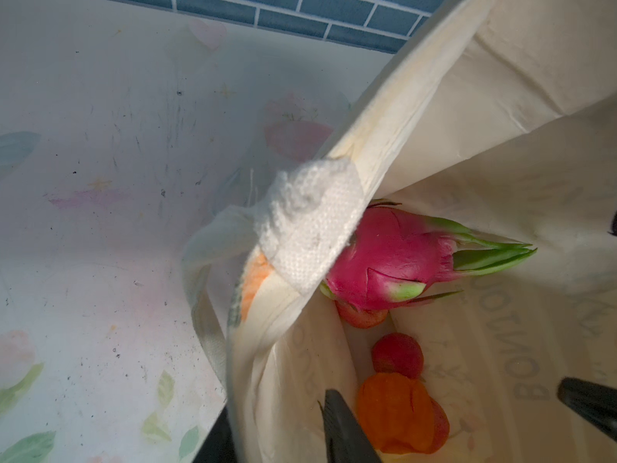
Distance of the point at 587,350 from the lens? 20.0 cm
When you look at this picture and think about how far things are from the camera, which would you say is nearer, the point at 85,365 or the point at 536,197? The point at 536,197
If I'm looking through this camera, how far away is the point at 76,341? 22.9 cm
Give me the range from the camera to the point at 498,94. 13.7 cm
What's the camera's distance to the point at 34,112? 26.9 cm
What is the depth value of the point at 74,72? 29.6 cm
